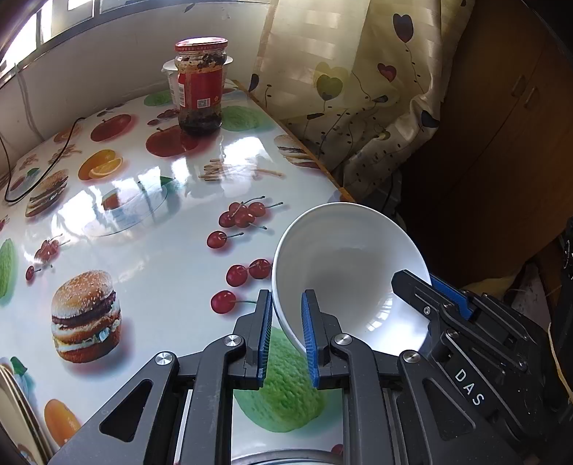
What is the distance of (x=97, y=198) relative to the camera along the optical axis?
0.193 m

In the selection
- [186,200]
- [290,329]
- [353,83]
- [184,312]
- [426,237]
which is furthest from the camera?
[426,237]

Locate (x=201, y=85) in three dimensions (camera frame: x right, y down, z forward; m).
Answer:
(-0.103, -0.181, 0.217)

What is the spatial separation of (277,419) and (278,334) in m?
0.071

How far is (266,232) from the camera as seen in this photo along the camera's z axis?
0.211 meters

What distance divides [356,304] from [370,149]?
36.2 cm

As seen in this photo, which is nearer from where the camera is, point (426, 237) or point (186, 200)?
point (186, 200)

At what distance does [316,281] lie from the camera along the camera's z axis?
149 millimetres

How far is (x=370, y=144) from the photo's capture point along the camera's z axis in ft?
1.348

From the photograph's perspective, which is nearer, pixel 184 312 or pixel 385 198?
pixel 184 312

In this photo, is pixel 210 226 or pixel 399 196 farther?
pixel 399 196

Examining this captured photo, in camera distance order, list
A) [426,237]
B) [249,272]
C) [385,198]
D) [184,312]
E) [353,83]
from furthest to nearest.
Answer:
[426,237]
[385,198]
[353,83]
[249,272]
[184,312]

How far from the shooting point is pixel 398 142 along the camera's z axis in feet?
1.291

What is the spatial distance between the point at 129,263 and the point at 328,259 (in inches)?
6.76

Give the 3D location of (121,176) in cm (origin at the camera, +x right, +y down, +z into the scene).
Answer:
(-20.3, -7.1, 21.6)

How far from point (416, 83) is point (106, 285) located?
1.945ft

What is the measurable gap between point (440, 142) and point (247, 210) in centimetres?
78.4

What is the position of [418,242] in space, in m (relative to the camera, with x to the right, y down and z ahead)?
(0.563, 0.040, 0.838)

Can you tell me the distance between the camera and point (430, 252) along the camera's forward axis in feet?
2.634

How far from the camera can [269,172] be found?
0.842ft

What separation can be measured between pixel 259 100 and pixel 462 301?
46.2cm

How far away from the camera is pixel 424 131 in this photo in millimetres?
376

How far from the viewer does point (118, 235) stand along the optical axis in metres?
0.177
